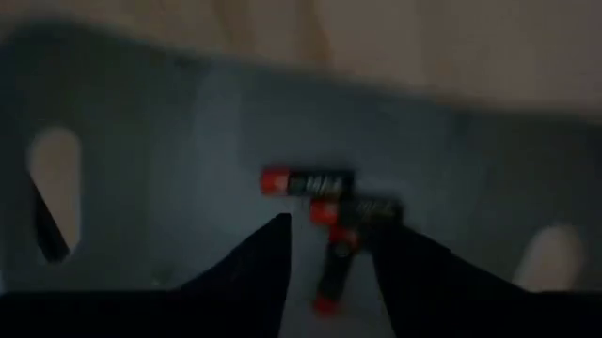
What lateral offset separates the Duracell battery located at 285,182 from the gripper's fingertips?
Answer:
2.0 centimetres to the left
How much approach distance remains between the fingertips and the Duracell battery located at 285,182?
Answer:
5.7 centimetres
